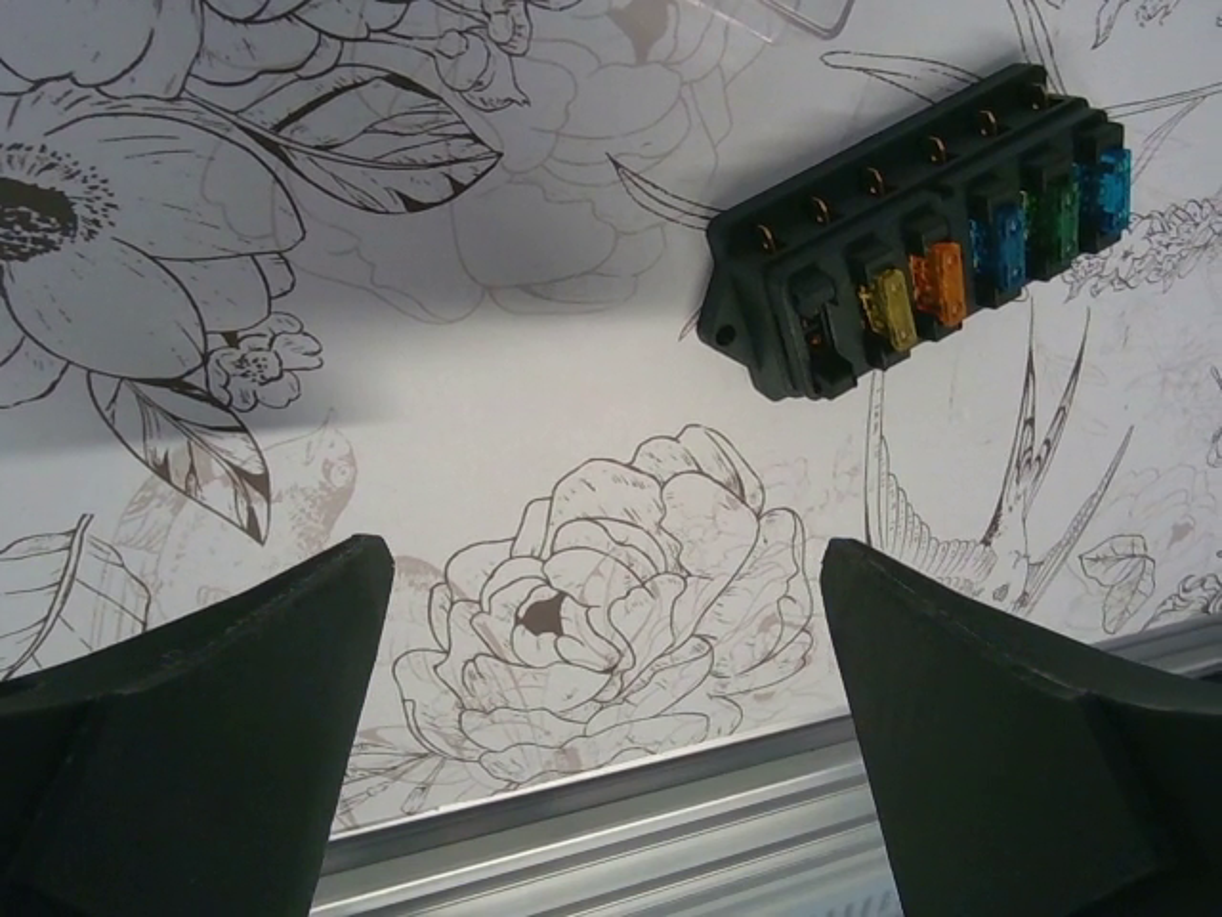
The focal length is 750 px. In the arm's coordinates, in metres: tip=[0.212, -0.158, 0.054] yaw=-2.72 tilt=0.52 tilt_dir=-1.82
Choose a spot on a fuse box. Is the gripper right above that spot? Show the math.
Fuse box: pixel (863, 258)
Spot straight below the gripper: (520, 445)
Offset right in the picture: about 0.072 m
Offset up in the picture: about 0.049 m
Picture right, in the arm's axes = (cos(yaw), sin(yaw)) = (cos(-2.72), sin(-2.72)) = (-0.912, -0.409)
Picture up, in the arm's axes = (-sin(yaw), cos(yaw)) = (0.409, -0.912)
Move = offset right * picture right + offset up * picture up = 0.072 * (-0.912, -0.409) + 0.049 * (0.409, -0.912) = (-0.046, -0.074) m
New position = tip + move = (0.212, -0.158) + (-0.046, -0.074) = (0.166, -0.232) m
Distance to move = sqrt((-0.046)^2 + (-0.074)^2) = 0.087 m
Lined up (within 0.02 m)? 0.087 >= 0.02, so no
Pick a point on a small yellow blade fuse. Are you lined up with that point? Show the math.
Small yellow blade fuse: pixel (888, 306)
Spot straight below the gripper: (520, 445)
Offset right in the picture: about 0.077 m
Offset up in the picture: about 0.039 m
Picture right, in the arm's axes = (cos(yaw), sin(yaw)) = (cos(-2.72), sin(-2.72)) = (-0.912, -0.409)
Picture up, in the arm's axes = (-sin(yaw), cos(yaw)) = (0.409, -0.912)
Move = offset right * picture right + offset up * picture up = 0.077 * (-0.912, -0.409) + 0.039 * (0.409, -0.912) = (-0.054, -0.067) m
New position = tip + move = (0.212, -0.158) + (-0.054, -0.067) = (0.158, -0.225) m
Distance to move = sqrt((-0.054)^2 + (-0.067)^2) = 0.086 m
Lined up (within 0.02 m)? 0.086 >= 0.02, so no
